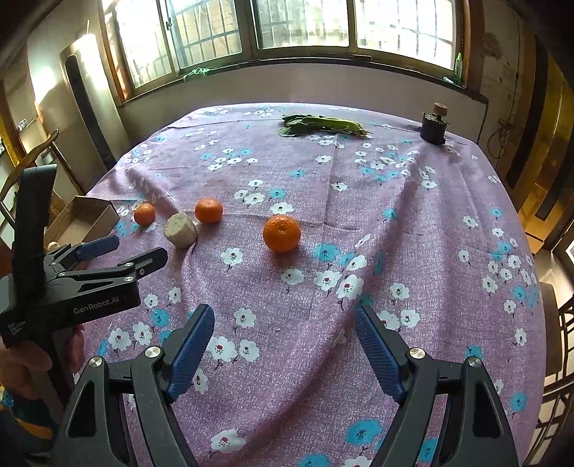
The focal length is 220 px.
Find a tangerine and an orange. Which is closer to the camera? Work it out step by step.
Tangerine: pixel (144, 214), depth ≈ 26.7 cm
Orange: pixel (282, 231), depth ≈ 20.8 cm
Comparison: 20.8 < 26.7
Answer: orange
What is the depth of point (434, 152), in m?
0.338
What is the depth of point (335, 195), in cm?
27.4
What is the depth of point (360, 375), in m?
0.145
